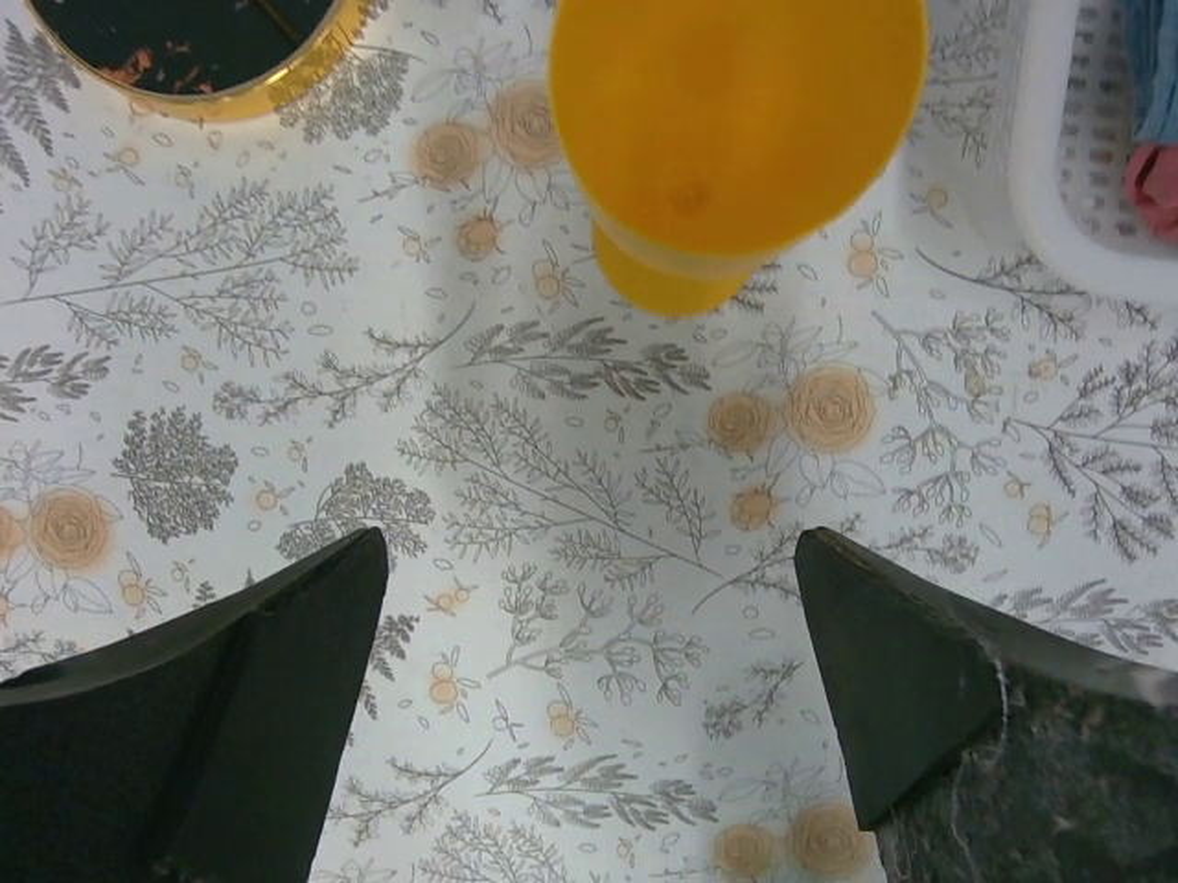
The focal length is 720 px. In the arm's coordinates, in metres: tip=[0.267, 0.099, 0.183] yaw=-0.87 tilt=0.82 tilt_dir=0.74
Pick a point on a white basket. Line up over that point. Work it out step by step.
White basket: at (1074, 173)
Going straight down, the gripper lands at: (616, 469)
Offset right in the image ≈ 0.195 m
Offset up in the image ≈ 0.126 m
Image right, in the arm's axes = (cos(yaw), sin(yaw)) = (cos(-0.87), sin(-0.87)) = (0.645, -0.764)
Image up, in the arm's axes = (-sin(yaw), cos(yaw)) = (0.764, 0.645)
Move = offset right * image right + offset up * image up = 0.195 * (0.645, -0.764) + 0.126 * (0.764, 0.645) = (0.222, -0.068) m
New position = tip + move = (0.267, 0.099) + (0.222, -0.068) = (0.489, 0.031) m
Distance to move = sqrt(0.222^2 + (-0.068)^2) = 0.232 m
Already lined up (within 0.02 m)? 0.232 >= 0.02, so no
